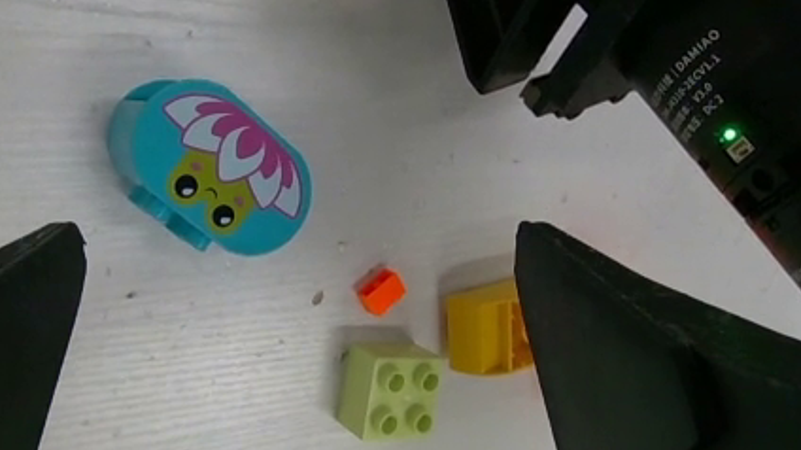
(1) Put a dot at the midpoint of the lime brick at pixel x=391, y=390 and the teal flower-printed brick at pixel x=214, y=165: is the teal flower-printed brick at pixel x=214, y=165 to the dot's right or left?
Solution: left
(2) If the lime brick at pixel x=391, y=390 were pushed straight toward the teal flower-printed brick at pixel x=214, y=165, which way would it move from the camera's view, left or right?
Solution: left
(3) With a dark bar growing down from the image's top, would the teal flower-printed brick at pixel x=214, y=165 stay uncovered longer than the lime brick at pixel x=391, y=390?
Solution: no
